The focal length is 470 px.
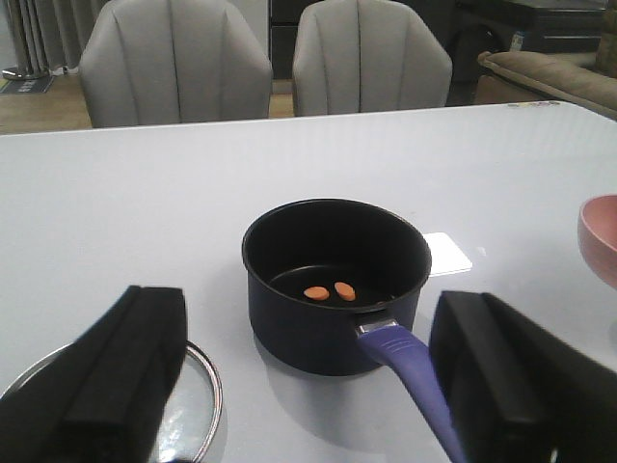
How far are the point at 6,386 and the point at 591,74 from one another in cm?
175.4

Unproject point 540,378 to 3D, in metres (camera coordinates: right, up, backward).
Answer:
(0.038, -0.028, -0.078)

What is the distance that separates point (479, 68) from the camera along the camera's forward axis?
2.014 meters

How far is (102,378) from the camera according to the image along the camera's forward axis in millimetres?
77

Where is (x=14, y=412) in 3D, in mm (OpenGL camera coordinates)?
(-42, -29, -68)

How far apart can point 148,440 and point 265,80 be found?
1261 millimetres

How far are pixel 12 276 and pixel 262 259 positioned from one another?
270 millimetres

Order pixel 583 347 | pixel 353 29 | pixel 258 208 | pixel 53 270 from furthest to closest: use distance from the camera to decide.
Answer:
1. pixel 353 29
2. pixel 258 208
3. pixel 53 270
4. pixel 583 347

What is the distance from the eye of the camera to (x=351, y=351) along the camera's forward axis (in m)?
0.382

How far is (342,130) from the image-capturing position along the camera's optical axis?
0.911 metres

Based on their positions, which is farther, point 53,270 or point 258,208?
point 258,208

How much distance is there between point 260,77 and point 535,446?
127.8 cm

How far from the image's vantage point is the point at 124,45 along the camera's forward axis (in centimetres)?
124.0

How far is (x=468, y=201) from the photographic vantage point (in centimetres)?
69.3

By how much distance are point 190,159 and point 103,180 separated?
0.136m

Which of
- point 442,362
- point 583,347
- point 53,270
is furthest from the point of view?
point 53,270

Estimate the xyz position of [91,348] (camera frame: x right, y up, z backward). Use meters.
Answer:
(-0.038, -0.024, -0.083)

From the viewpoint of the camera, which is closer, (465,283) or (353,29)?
(465,283)

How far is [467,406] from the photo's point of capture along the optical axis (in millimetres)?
86

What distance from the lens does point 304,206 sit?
494mm

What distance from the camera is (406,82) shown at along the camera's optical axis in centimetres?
142.4

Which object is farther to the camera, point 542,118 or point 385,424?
point 542,118

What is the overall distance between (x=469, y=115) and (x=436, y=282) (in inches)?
23.92
